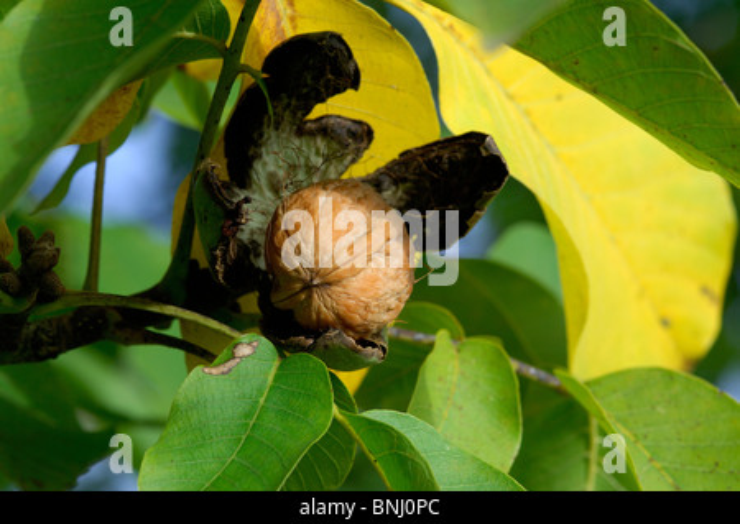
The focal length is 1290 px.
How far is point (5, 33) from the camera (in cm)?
25.0
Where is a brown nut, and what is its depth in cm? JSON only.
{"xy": [339, 258], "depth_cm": 28.9}
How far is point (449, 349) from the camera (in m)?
0.341
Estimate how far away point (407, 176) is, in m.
0.305
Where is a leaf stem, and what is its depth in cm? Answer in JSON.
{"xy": [129, 304], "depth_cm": 28.7}
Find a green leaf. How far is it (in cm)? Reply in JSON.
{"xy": [242, 422], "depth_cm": 26.7}
